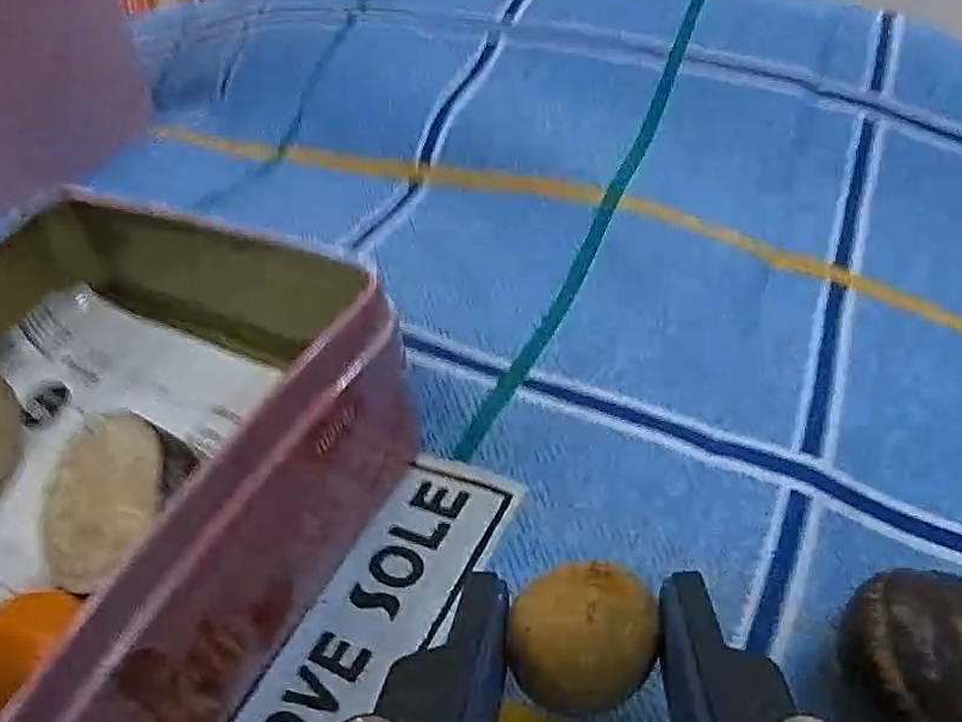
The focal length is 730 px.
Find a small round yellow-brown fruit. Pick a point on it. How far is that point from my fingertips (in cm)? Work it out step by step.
Where the fingertips would meet: pixel (581, 607), depth ≈ 12.9 cm
Small round yellow-brown fruit: pixel (584, 630), depth ≈ 10.6 cm
Ahead = object depth − fingertip depth = 10.6 − 12.9 = -2.3 cm
Right of the fingertips ≈ 0.0 cm
Down from the fingertips ≈ -0.3 cm
Distance = √(ahead² + right² + down²) = √((-2.3)² + 0.0² + (-0.3)²) = 2.3 cm
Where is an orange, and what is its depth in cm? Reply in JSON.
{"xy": [22, 630], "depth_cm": 9.4}
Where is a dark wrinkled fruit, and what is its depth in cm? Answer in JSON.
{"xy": [929, 647], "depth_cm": 10.9}
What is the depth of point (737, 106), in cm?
24.7
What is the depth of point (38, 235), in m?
0.186
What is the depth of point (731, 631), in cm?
13.9
